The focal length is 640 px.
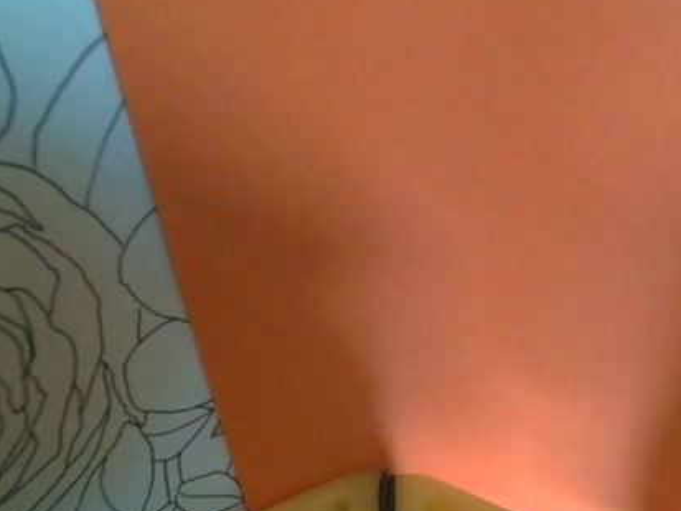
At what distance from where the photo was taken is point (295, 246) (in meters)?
0.073

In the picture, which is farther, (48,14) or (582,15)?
(582,15)

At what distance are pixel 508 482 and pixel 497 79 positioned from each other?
0.068 m

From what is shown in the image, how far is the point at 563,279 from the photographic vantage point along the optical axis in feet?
0.335

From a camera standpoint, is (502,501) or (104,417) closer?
(104,417)

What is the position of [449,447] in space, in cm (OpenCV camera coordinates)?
(1.7, 2.9, 9.7)

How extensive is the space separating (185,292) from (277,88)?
23 millimetres

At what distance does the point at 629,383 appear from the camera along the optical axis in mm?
125

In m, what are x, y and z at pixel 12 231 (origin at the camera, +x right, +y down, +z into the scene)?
(-0.028, -0.002, 0.056)

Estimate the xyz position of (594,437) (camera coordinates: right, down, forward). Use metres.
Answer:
(0.049, 0.035, 0.122)

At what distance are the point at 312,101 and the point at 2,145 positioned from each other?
30 mm

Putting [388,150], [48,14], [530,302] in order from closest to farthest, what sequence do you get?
[48,14] < [388,150] < [530,302]

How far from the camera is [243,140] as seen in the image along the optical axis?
66mm

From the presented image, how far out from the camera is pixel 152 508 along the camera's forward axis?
72 mm

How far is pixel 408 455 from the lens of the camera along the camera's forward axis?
0.092 meters

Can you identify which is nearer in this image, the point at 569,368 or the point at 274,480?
the point at 274,480

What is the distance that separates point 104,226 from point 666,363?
4.77 inches

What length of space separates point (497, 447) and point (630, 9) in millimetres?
71

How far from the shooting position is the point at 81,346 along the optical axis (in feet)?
0.205

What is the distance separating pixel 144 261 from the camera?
0.064 m

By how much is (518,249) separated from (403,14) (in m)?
0.039

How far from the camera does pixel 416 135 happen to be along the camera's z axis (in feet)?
0.254

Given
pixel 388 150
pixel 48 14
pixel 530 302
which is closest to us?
pixel 48 14
